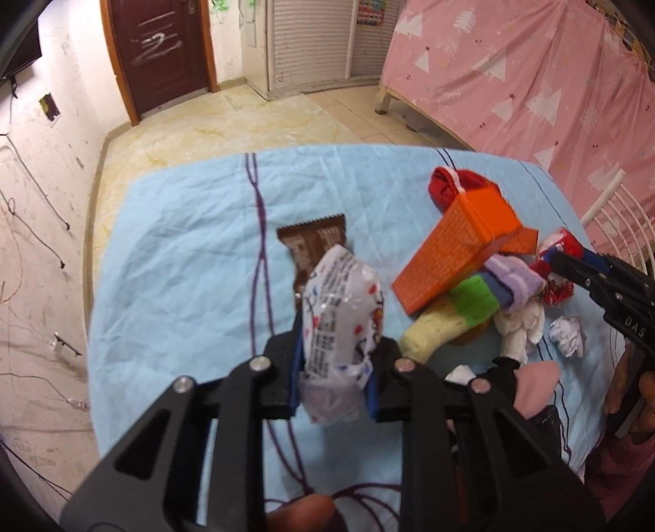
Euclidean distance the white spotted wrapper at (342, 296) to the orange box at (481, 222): 2.3 in.
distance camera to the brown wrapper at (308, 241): 6.4 in.
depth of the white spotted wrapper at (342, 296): 3.5 in.
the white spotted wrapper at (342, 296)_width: 1.1 in.
